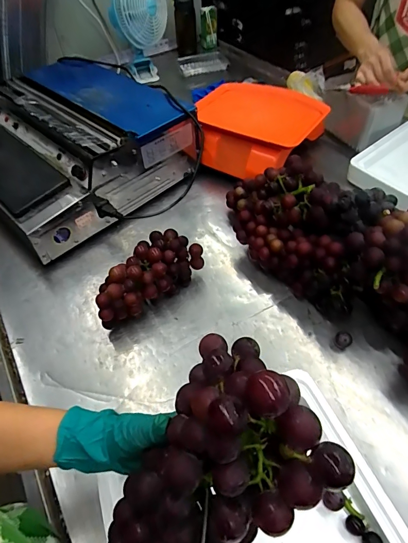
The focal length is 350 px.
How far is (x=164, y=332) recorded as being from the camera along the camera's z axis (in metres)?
0.61

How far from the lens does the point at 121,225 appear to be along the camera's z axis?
810 mm

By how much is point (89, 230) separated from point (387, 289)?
583 mm

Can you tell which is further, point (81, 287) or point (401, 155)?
point (401, 155)

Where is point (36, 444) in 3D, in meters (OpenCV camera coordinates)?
(-0.157, 0.163, 0.332)

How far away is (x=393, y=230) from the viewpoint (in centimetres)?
49.7

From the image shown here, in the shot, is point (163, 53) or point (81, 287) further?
point (163, 53)

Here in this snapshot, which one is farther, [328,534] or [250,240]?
[250,240]

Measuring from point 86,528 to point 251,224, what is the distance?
579 mm

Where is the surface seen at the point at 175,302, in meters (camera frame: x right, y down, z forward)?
(-0.054, 0.058, 0.662)

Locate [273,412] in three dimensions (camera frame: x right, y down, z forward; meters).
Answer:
(0.042, 0.084, 0.211)

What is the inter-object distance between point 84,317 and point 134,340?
112mm

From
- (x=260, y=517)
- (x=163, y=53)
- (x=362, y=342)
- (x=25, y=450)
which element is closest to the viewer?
(x=260, y=517)

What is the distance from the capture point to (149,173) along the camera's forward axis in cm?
80.0

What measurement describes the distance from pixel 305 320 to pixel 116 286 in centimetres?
33.4

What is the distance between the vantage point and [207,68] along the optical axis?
1.38 m

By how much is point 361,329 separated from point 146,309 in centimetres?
38.1

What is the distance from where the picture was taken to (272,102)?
89.8 centimetres

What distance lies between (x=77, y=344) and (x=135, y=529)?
385mm

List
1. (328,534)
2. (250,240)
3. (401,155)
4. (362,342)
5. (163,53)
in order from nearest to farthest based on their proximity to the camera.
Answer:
(328,534) < (362,342) < (250,240) < (401,155) < (163,53)

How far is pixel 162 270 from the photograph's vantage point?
61.7 centimetres

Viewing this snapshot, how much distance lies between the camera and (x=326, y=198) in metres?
0.60

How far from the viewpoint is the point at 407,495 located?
0.45 m
